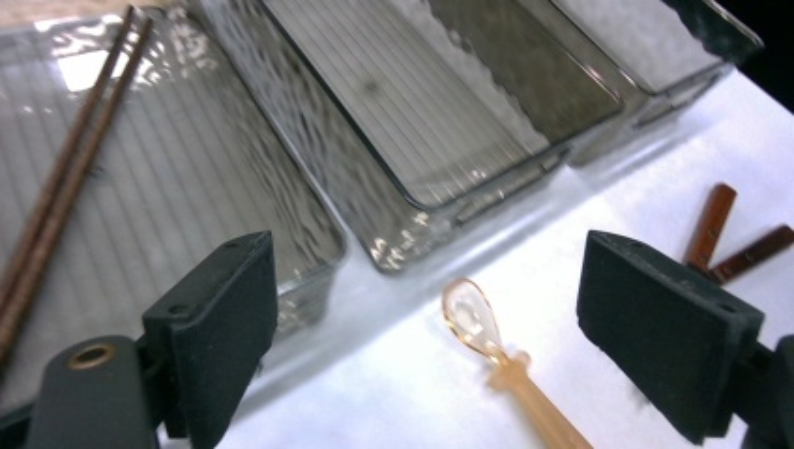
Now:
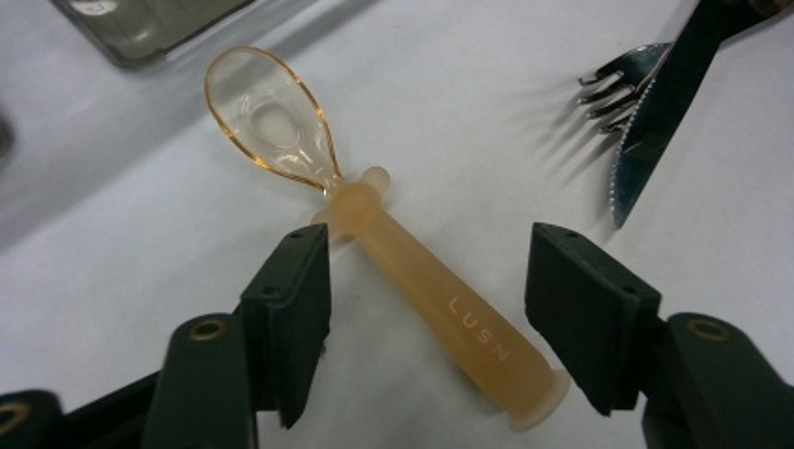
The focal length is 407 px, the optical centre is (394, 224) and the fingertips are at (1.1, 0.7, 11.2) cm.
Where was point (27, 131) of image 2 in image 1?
[332, 302]
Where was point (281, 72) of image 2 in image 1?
[469, 284]
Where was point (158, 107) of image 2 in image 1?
[399, 296]
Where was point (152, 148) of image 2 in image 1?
[396, 320]
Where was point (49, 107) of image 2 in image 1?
[343, 289]
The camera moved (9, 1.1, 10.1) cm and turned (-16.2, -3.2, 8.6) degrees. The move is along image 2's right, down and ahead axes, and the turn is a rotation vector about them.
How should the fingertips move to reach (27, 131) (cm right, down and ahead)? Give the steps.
In image 1: (332, 302)
Lens distortion: small
Without the rotation = (332, 302) rotated by (16.2, 3.2, -8.6) degrees = (359, 193)
Parallax in x = 359 - 27 = 332 px
Pixels from centre = 359 - 394 = -35 px
Depth = (focal length * move right - pixels from centre * move ahead) / parallax = (407 * 9 - (-35) * 10.1) / 332 = (3663 - (-353.5)) / 332 = 4016.5 / 332 = 12.1 cm
Right of the camera ~ -11.1 cm
Down from the camera ~ -2.8 cm
From the fingertips = (right, down, depth) - fingertips = (-11.1, -2.8, 12.1) - (1.1, 0.7, 11.2) = (-12.2, -3.5, 0.9) cm
Is that point where the fingertips would close? no
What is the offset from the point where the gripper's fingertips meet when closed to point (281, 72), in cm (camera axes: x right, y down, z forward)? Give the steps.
In image 1: (469, 284)
Lens distortion: small
Without the rotation = (469, 284) rotated by (16.2, 3.2, -8.6) degrees = (493, 155)
Parallax in x = 493 - 281 = 212 px
Pixels from centre = 493 - 394 = 99 px
Depth = (focal length * move right - pixels from centre * move ahead) / parallax = (407 * 9 - 99 * 10.1) / 212 = (3663 - 999.9) / 212 = 2663.1 / 212 = 12.6 cm
Right of the camera = (x - centre x) * depth / focal length = (281 - 394) * 12.6 / 407 = -3.5 cm
Down from the camera = (y - centre y) * depth / focal length = (72 - 224) * 12.6 / 407 = -4.7 cm
From the fingertips = (right, down, depth) - fingertips = (-3.5, -4.7, 12.6) - (1.1, 0.7, 11.2) = (-4.6, -5.4, 1.4) cm
Is that point where the fingertips would close? no
